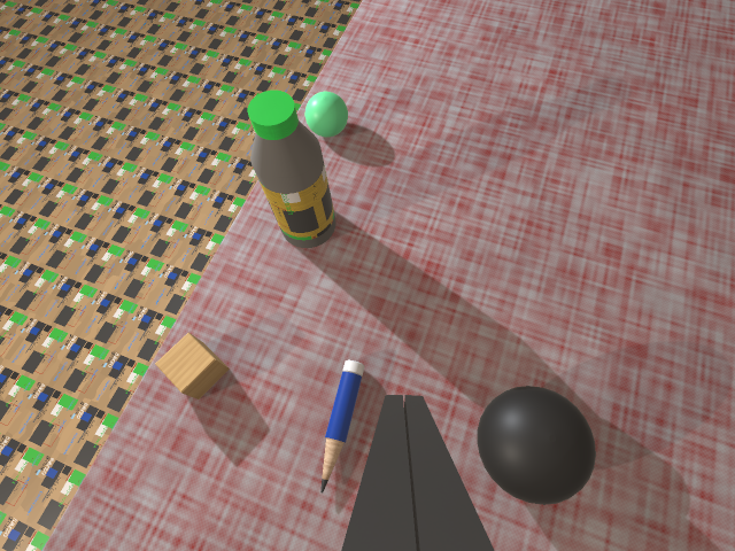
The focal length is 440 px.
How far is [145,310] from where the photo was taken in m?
1.37

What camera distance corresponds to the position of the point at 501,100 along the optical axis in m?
0.46

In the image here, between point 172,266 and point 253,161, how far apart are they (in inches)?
49.26

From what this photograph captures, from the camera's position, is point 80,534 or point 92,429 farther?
point 92,429

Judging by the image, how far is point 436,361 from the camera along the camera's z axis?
1.138ft

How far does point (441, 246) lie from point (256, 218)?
0.17 meters

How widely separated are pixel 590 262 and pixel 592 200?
0.213 feet

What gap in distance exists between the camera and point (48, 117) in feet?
5.68

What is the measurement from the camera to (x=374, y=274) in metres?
0.38

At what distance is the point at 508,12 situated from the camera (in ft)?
1.68

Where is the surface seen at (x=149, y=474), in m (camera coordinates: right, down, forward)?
(-0.161, 0.147, 0.322)

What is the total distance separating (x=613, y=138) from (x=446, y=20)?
9.37 inches

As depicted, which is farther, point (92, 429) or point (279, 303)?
point (92, 429)

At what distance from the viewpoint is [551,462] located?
250 mm

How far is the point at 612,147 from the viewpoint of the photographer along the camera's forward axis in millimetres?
425

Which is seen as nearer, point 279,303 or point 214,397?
point 214,397

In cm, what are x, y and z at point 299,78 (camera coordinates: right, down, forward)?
(-27.5, -79.4, 175.7)
